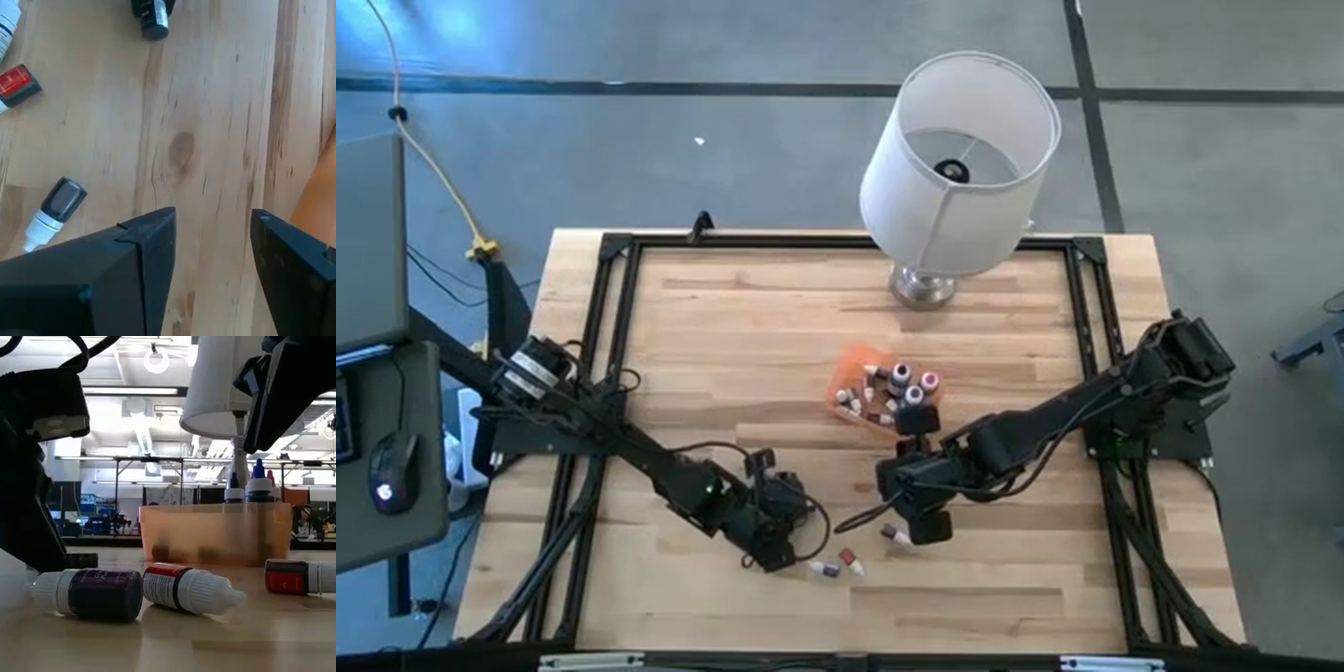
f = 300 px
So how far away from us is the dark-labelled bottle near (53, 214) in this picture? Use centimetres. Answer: 18.6 cm
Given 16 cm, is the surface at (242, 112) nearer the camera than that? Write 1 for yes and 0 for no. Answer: 0
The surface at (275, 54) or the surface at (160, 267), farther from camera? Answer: the surface at (275, 54)
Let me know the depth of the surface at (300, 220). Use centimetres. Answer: 20.3 cm
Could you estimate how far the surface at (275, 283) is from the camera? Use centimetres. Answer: 8.1 cm
